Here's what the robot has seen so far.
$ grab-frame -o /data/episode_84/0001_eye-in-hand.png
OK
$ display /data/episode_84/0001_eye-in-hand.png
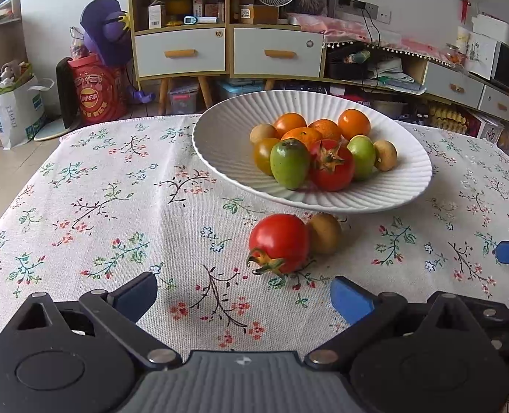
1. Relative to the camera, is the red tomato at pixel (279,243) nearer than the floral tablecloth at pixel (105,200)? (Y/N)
Y.
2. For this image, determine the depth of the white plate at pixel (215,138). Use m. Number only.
0.227
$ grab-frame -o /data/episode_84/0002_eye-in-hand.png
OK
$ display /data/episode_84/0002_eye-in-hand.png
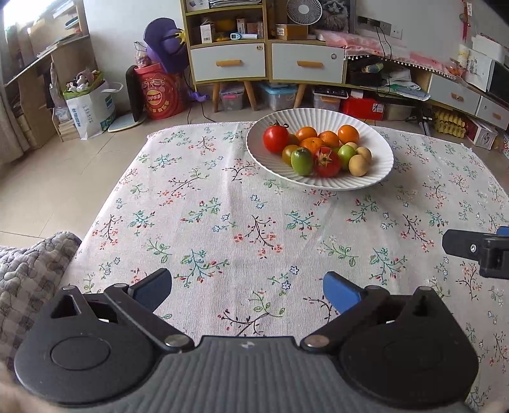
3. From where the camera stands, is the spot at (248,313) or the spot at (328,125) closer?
spot at (248,313)
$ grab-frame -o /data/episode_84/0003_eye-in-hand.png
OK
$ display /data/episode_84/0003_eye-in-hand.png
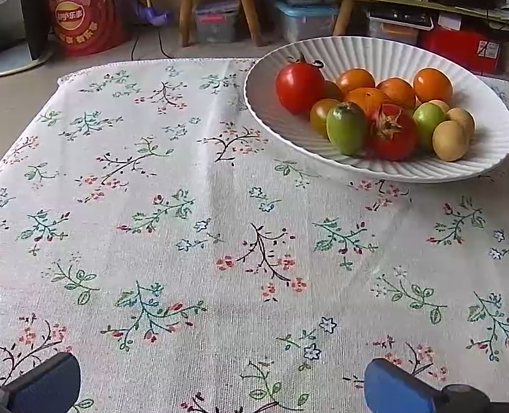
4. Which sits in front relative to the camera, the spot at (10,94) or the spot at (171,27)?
spot at (10,94)
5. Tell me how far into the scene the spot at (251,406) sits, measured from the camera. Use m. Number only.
0.196
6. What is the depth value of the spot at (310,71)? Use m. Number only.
0.314
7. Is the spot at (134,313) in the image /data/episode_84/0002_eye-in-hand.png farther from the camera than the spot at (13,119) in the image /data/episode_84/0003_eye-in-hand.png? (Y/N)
N.
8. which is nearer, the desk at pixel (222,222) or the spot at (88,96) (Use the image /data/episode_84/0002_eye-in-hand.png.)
desk at pixel (222,222)
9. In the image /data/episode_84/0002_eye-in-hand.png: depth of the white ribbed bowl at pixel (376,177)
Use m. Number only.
0.253
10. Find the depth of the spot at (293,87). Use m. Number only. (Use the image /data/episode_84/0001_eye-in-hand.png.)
1.106
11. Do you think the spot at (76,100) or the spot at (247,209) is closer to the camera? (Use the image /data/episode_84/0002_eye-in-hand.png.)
spot at (247,209)
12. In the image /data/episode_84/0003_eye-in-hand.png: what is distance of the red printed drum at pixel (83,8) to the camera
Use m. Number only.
1.182
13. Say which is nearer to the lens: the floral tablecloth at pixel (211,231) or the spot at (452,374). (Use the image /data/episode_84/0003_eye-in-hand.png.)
spot at (452,374)
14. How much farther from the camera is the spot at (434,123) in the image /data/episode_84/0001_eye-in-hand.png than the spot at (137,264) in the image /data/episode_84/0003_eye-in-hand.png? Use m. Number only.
0.951
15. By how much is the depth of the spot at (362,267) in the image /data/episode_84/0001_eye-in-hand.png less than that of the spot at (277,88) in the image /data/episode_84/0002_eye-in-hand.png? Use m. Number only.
0.951
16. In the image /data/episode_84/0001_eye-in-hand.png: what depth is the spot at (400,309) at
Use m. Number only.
0.080
